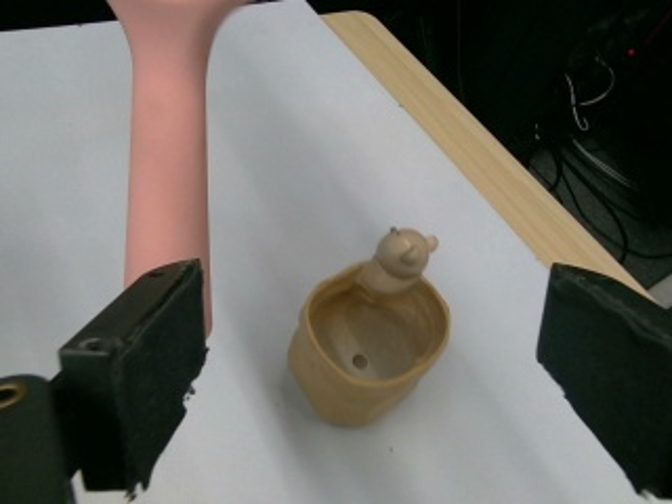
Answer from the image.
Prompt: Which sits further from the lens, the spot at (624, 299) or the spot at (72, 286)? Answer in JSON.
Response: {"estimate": "spot at (72, 286)"}

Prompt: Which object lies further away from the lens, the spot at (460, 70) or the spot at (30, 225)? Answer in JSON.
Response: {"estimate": "spot at (460, 70)"}

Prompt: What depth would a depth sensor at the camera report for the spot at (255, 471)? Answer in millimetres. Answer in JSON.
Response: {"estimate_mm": 246}

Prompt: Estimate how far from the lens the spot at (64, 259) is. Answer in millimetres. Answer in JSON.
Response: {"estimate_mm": 291}

